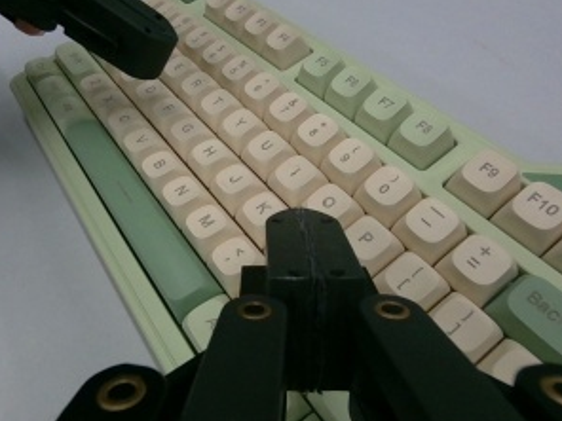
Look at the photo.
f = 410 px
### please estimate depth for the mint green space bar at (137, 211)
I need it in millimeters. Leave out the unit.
156

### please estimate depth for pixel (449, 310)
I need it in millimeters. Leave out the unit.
119

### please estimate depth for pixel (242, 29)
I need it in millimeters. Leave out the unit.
213

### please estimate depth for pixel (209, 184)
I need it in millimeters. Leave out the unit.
163

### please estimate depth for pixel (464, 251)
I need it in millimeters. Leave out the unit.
127

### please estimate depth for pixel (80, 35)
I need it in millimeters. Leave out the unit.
155

